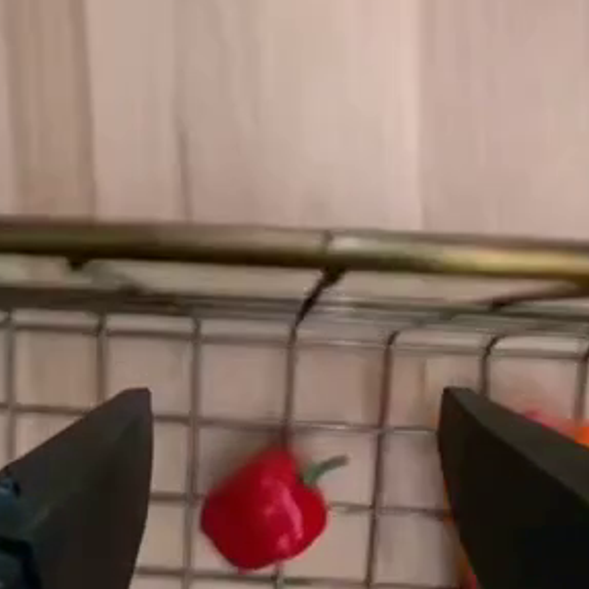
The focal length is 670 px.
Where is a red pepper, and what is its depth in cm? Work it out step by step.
Position in the image: (261, 512)
Edge pixels: (218, 551), (335, 458)
Span in pixels = sqrt((335 - 218)**2 + (551 - 458)**2) = 149 px
True span ~ 4.6 cm
Distance = focal length * true span / span in pixels = 670 * 4.6 / 149 = 20.7 cm
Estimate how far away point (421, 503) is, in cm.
21.0
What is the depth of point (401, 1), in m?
0.19
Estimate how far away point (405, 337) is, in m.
0.20
